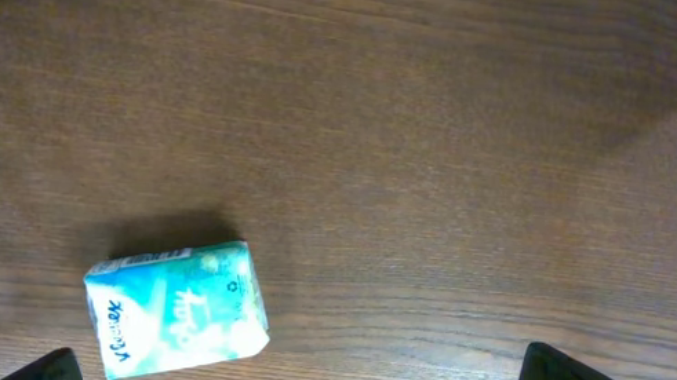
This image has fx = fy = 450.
Point to the teal tissue pack. It may not be in the frame, in which case answer 'skip'. x=177, y=309
How far does the camera sit from the spot at x=33, y=29 (metres)? About 0.202 meters
So how far away from us is the spot at x=305, y=204 in this picture (metres)? About 0.226 meters
